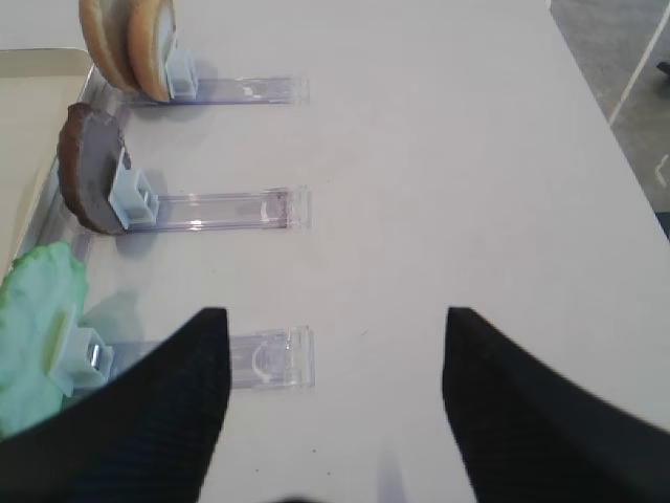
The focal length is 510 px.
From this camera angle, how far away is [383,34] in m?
0.558

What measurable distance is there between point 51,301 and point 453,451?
0.243 metres

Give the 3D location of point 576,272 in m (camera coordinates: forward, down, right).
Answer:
(0.375, 0.027, 0.174)

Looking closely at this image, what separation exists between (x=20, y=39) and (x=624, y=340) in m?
0.623

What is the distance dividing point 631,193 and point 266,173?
0.302 m

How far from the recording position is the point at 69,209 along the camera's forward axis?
32.8cm

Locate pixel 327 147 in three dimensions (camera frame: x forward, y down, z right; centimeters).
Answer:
(45.2, -7.8, -1.0)

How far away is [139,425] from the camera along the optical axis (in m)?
0.071

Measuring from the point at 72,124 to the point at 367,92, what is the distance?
0.270m

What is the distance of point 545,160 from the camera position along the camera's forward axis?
1.455 feet

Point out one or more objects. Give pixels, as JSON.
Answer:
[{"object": "clear racks", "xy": [225, 210]}]

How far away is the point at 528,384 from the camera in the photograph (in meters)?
0.083

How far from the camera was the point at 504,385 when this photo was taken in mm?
85

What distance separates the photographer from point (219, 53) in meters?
0.533

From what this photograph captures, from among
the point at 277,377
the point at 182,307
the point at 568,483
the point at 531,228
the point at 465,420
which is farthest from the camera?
the point at 531,228

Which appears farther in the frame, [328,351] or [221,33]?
[221,33]

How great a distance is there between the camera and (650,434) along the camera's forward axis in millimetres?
68

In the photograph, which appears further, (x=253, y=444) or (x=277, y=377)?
(x=277, y=377)
